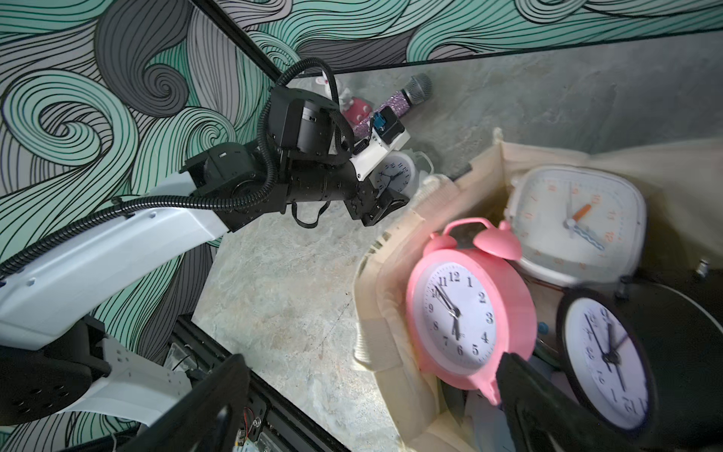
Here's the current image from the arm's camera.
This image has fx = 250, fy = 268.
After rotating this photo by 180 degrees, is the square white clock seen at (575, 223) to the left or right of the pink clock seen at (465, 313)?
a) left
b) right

a

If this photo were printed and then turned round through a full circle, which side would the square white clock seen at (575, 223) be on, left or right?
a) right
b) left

a

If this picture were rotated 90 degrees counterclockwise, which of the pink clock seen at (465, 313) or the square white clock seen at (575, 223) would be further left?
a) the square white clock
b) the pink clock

a

